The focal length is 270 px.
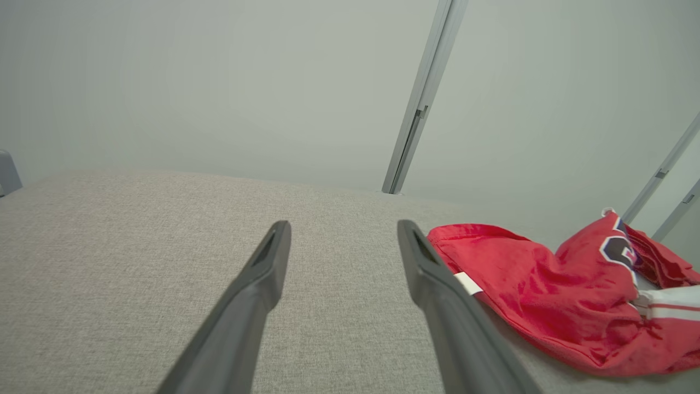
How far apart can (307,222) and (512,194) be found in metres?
0.841

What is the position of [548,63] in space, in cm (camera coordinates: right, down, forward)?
(53.5, -39.2, 70.1)

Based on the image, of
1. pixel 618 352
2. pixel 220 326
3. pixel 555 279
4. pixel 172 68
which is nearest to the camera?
pixel 220 326

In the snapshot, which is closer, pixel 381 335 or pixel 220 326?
pixel 220 326

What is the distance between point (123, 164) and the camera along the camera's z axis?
64.0 centimetres

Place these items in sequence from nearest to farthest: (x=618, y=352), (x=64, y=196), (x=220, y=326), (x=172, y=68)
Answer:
(x=220, y=326) → (x=618, y=352) → (x=64, y=196) → (x=172, y=68)

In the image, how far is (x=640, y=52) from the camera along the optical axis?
71.4 centimetres

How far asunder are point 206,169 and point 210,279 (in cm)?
54.4

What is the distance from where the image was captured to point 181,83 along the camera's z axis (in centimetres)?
57.9

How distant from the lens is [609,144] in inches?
33.77

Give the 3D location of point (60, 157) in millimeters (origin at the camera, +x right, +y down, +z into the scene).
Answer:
(-695, -122, 607)

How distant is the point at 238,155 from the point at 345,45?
1.216ft

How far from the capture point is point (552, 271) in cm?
25.7

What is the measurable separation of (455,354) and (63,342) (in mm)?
240

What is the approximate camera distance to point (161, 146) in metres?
0.638

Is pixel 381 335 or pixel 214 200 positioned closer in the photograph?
pixel 381 335

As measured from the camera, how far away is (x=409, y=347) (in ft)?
0.695

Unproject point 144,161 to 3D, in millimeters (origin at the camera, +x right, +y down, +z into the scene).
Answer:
(-506, -118, 646)

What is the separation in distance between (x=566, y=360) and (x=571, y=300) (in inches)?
1.98

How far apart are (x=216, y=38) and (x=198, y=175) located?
33.5 cm

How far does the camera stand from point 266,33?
56.2 cm

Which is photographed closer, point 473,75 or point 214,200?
point 214,200

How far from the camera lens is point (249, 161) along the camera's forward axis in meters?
0.695
